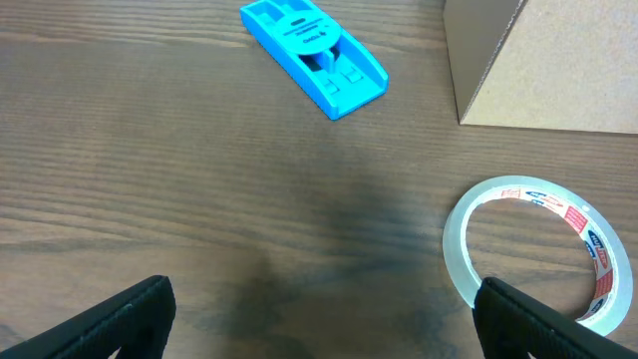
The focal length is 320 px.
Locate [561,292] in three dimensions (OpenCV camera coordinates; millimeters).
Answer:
(130, 61, 173)

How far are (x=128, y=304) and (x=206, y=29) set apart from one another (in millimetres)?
284

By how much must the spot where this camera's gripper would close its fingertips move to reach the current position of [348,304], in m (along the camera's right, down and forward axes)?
(0.015, 0.033, 0.078)

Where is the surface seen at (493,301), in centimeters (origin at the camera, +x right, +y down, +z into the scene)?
(4.6, 3.2, 8.5)

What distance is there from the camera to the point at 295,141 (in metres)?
0.229

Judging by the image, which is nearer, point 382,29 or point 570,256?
point 570,256

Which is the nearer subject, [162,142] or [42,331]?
[42,331]

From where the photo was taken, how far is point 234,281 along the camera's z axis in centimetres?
18.1

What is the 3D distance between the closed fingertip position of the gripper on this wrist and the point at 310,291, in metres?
0.087

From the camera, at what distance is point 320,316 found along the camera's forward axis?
17.1 centimetres

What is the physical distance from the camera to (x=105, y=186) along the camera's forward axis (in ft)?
0.704

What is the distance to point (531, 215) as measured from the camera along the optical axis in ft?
0.642

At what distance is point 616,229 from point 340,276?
167mm

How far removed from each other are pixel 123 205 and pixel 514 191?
0.247m

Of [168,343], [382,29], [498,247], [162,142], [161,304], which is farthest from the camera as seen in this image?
[382,29]

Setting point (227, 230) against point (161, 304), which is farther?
point (227, 230)

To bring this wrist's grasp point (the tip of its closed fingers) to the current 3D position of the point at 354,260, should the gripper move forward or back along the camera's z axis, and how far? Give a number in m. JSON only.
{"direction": "forward", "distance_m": 0.090}

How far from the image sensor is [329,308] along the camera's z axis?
173mm

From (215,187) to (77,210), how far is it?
0.089 m

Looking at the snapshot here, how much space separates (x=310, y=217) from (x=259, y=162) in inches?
2.15

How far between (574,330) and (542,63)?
165 mm

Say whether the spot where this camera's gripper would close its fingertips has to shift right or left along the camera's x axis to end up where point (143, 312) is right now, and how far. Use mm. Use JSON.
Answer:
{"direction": "left", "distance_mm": 45}

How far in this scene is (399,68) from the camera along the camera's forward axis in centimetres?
26.4

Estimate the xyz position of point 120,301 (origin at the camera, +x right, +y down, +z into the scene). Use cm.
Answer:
(-4.7, 2.8, 7.5)

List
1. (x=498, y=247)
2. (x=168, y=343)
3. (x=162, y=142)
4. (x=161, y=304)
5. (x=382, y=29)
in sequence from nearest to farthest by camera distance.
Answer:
1. (x=161, y=304)
2. (x=168, y=343)
3. (x=498, y=247)
4. (x=162, y=142)
5. (x=382, y=29)

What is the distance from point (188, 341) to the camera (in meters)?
0.166

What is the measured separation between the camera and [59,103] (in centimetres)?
25.5
